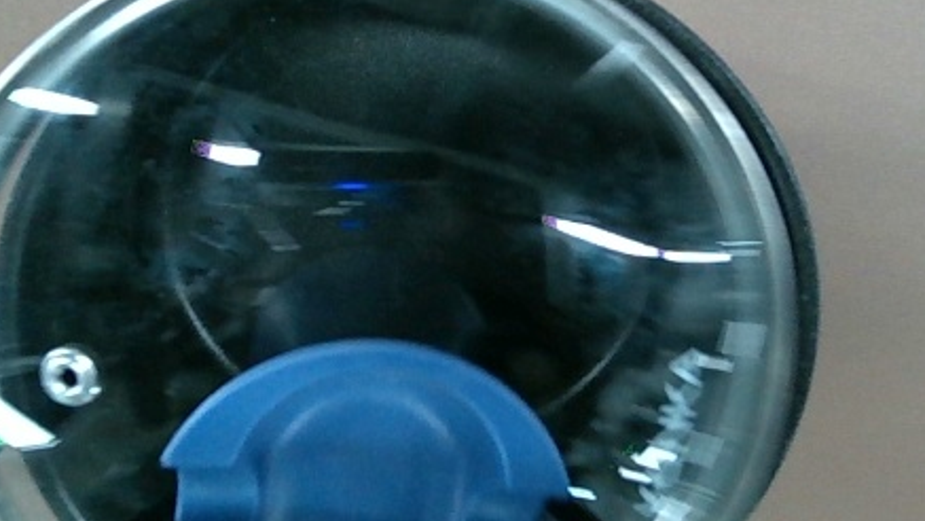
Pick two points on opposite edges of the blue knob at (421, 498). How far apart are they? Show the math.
Real size ≈ 5.4 cm
Edge pixels: (178, 498), (553, 498)
Size in pixels = 553 − 178 = 375 px
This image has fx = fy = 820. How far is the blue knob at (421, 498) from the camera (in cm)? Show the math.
Distance from the camera = focal length × real size / size in pixels = 820 × 5.4 / 375 = 11.8 cm
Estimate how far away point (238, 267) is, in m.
0.157
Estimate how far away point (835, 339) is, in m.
0.265
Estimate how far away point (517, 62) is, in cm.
15.7
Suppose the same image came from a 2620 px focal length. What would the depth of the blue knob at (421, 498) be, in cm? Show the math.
Distance from the camera = focal length × real size / size in pixels = 2620 × 5.4 / 375 = 37.7 cm
